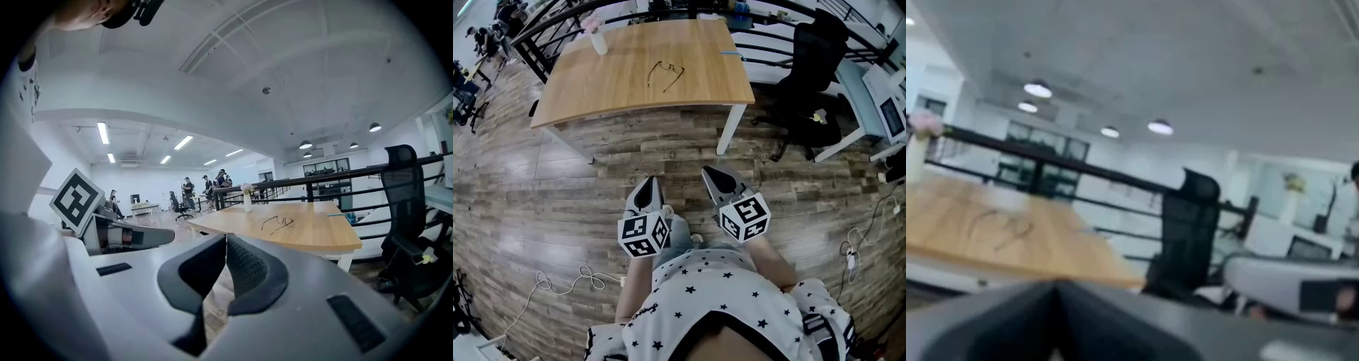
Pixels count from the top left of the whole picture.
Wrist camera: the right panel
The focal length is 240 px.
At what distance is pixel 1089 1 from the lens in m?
2.987

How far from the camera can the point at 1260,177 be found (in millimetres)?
5656

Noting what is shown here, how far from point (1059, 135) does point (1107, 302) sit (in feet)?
24.853

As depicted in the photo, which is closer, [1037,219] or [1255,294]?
[1255,294]

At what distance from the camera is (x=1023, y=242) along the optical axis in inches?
23.95

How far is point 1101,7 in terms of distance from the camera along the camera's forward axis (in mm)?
3125

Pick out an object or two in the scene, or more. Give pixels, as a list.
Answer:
- glasses [1001, 226]

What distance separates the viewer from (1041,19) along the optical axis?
11.091ft

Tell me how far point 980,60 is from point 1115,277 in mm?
5150

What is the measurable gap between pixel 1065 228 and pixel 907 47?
570.9cm

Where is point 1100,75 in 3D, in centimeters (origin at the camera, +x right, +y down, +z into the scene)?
(-66.3, -247.6, 531.4)

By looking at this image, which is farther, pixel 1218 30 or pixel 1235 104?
pixel 1235 104

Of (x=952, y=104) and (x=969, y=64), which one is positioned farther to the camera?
(x=952, y=104)

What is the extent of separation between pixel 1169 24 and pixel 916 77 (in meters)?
5.064

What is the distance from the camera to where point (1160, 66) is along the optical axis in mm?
4696

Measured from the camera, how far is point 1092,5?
3.084 metres

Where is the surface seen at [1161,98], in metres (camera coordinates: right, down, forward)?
(0.801, -2.073, 6.030)

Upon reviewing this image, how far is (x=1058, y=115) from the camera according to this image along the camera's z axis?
685.8 cm
